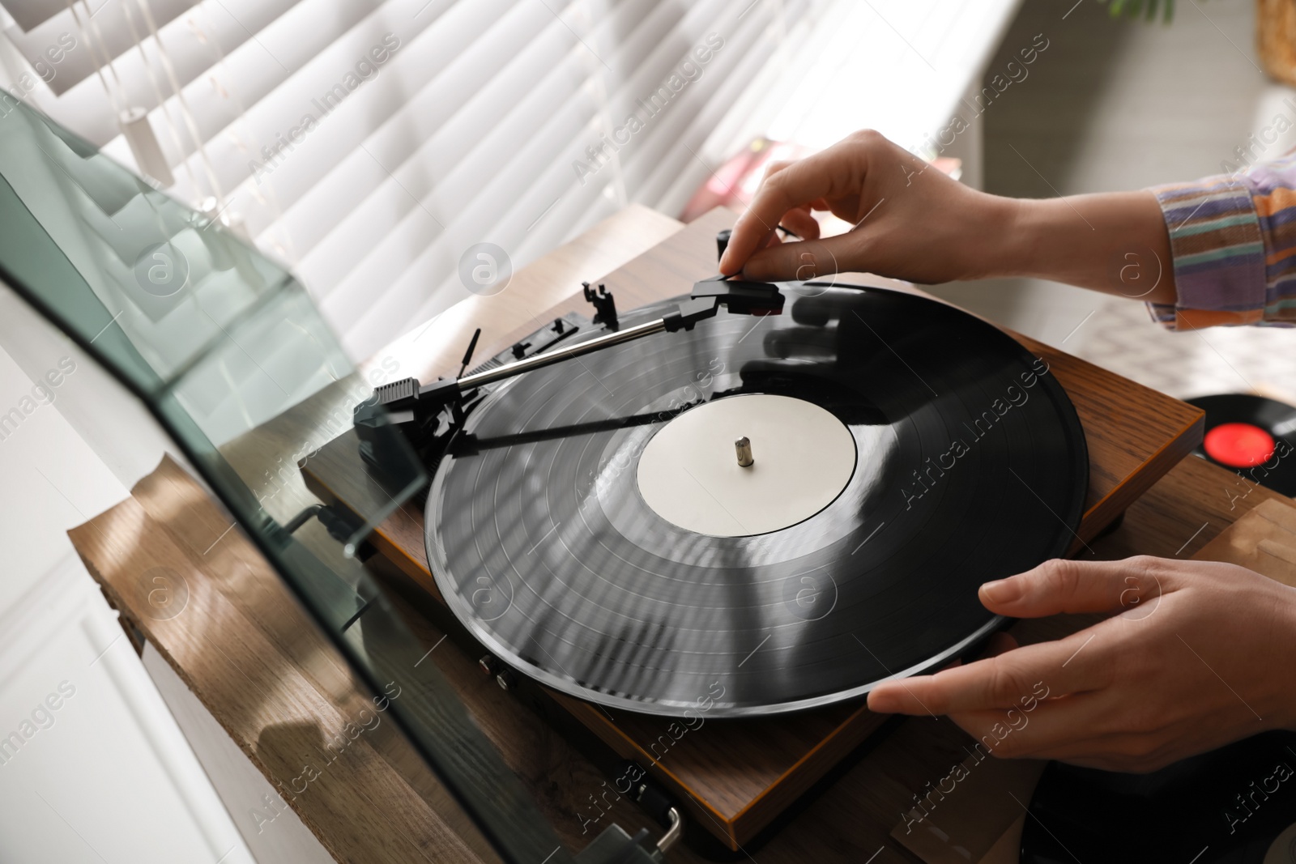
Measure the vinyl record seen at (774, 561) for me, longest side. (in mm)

299 mm.

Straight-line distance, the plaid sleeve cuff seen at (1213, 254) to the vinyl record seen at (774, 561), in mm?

300 mm.

